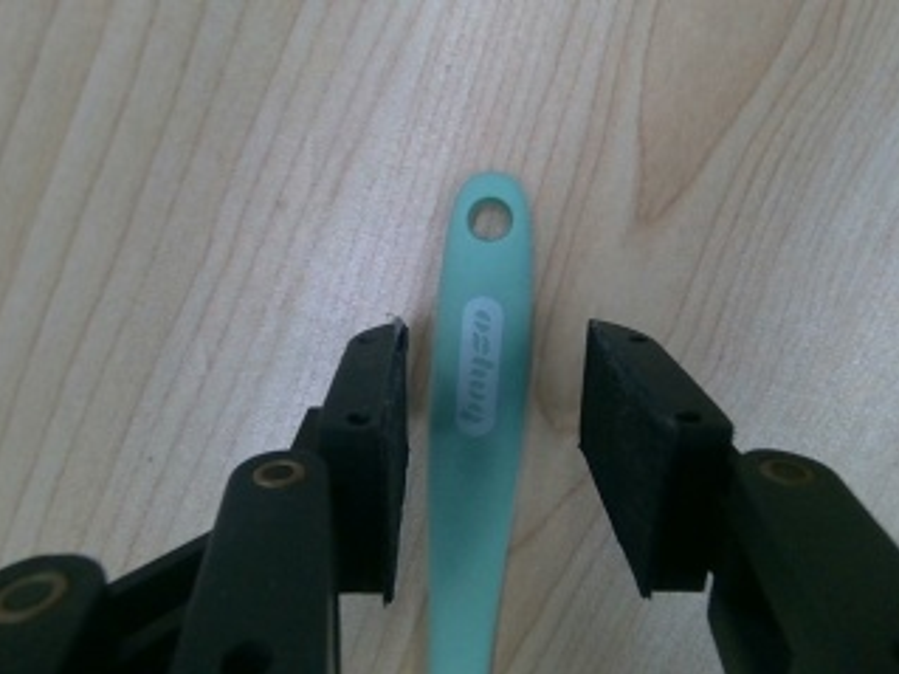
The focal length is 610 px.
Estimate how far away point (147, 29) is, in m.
0.12
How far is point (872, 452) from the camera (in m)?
0.11
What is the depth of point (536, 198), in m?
0.11
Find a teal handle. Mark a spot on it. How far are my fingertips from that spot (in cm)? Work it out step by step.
Where the fingertips would meet: at (486, 379), depth ~ 11.4 cm
Teal handle: at (477, 410), depth ~ 11.3 cm
Forward = object depth - fingertip depth = 11.3 - 11.4 = -0.1 cm
Right of the fingertips ~ -0.2 cm
Down from the fingertips ~ 0.6 cm
Distance = sqrt(forward**2 + right**2 + down**2) = sqrt((-0.1)**2 + (-0.2)**2 + 0.6**2) = 0.6 cm
